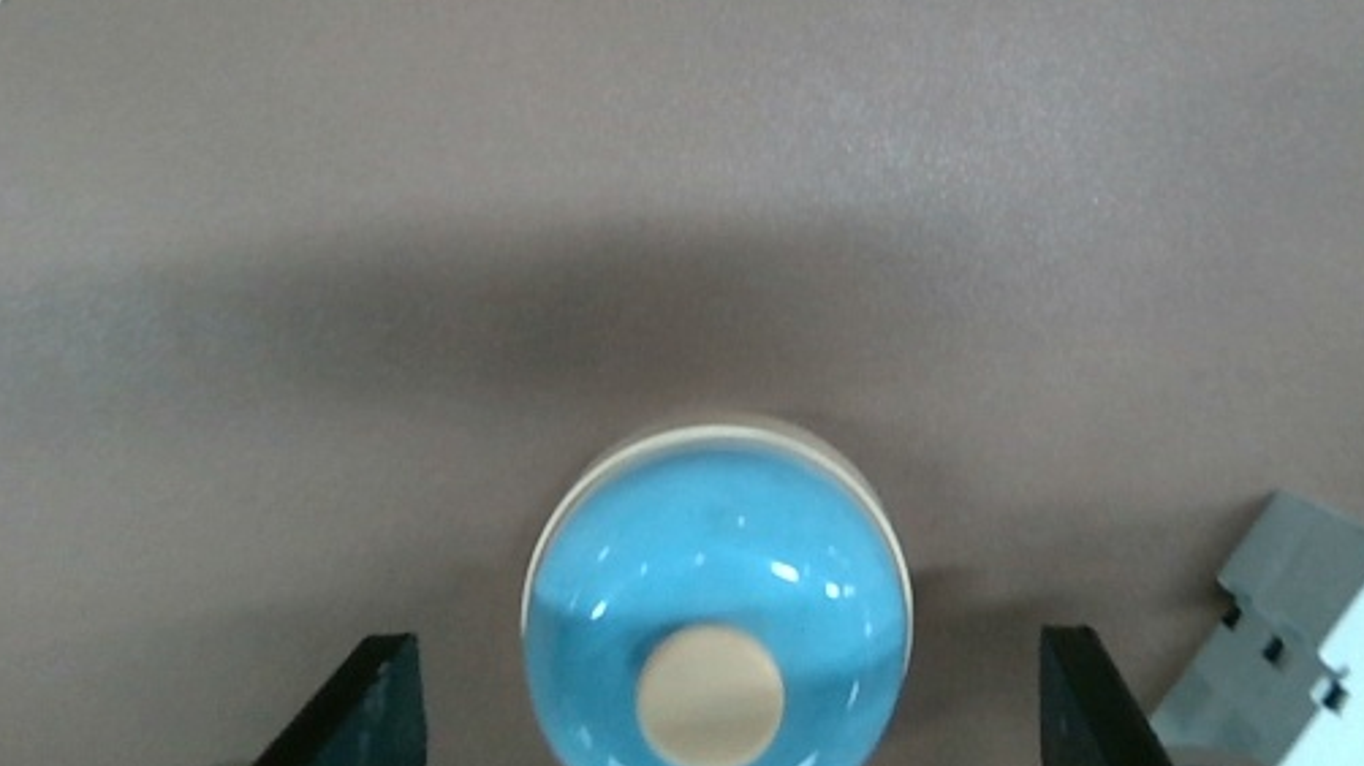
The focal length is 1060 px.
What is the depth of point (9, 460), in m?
0.175
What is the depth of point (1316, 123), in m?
0.181
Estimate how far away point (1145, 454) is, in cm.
18.2
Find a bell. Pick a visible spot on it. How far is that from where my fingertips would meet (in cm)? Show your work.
Where the fingertips would meet: pixel (730, 650), depth ~ 16.4 cm
Bell: pixel (715, 666), depth ~ 14.2 cm
Forward = object depth - fingertip depth = 14.2 - 16.4 = -2.2 cm
Right of the fingertips ~ -0.1 cm
Down from the fingertips ~ -0.6 cm
Total distance = sqrt(forward**2 + right**2 + down**2) = sqrt((-2.2)**2 + (-0.1)**2 + (-0.6)**2) = 2.3 cm
